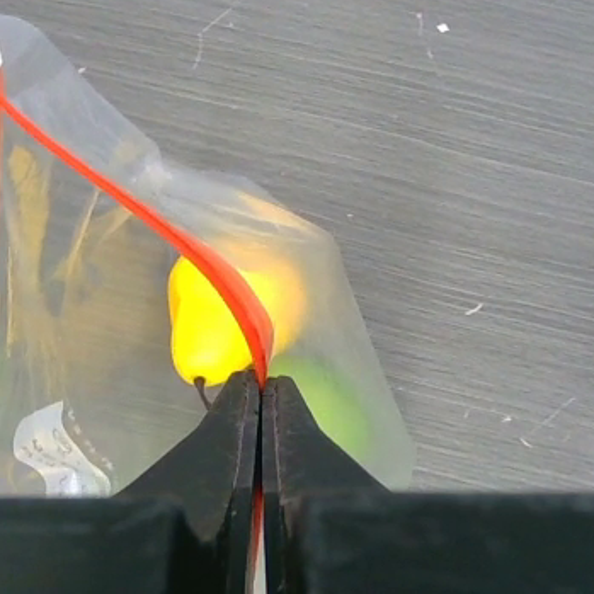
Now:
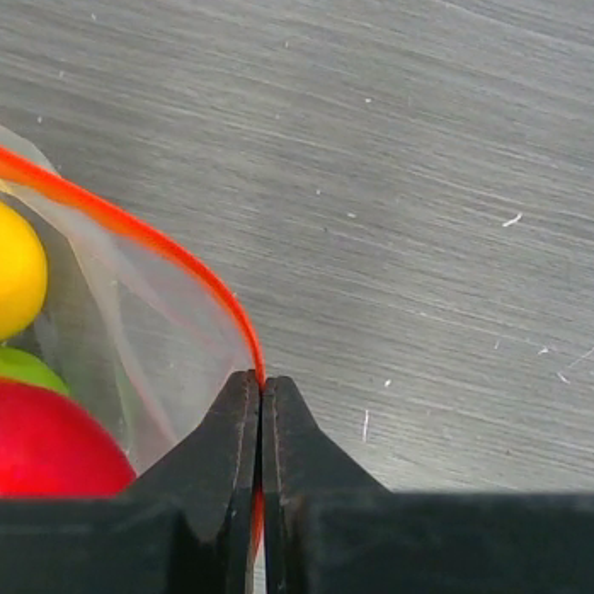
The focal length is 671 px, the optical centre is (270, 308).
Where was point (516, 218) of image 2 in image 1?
[477, 307]
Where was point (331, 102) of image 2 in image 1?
[319, 218]
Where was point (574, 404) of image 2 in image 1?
[537, 465]
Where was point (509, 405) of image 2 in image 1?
[480, 467]
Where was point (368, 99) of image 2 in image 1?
[349, 214]
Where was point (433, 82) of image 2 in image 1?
[402, 200]
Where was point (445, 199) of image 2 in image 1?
[416, 293]
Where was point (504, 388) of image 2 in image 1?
[474, 452]
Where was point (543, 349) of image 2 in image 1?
[507, 418]
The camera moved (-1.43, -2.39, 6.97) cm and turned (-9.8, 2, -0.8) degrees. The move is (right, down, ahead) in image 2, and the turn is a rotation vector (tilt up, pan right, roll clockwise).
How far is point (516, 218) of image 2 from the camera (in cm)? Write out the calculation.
Same point in image 1: (477, 307)
Lens distortion: small
Corrected for the turn = (477, 307) rotated by (9.8, -2, 0.8) degrees = (455, 194)
Shift in x = 455 - 516 = -61 px
Pixels from centre = 455 - 270 = 185 px
Depth = (focal length * move right - pixels from centre * move ahead) / shift = (671 * (-1.43) - 185 * 6.97) / (-61) = (-959.53 - 1289.45) / (-61) = -2248.98 / (-61) = 36.9 cm
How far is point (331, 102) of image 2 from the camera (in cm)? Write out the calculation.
Same point in image 1: (319, 218)
Lens distortion: small
Corrected for the turn = (319, 218) rotated by (9.8, -2, 0.8) degrees = (299, 98)
Shift in x = 299 - 331 = -32 px
Pixels from centre = 299 - 270 = 29 px
Depth = (focal length * move right - pixels from centre * move ahead) / shift = (671 * (-1.43) - 29 * 6.97) / (-32) = (-959.53 - 202.13) / (-32) = -1161.66 / (-32) = 36.3 cm
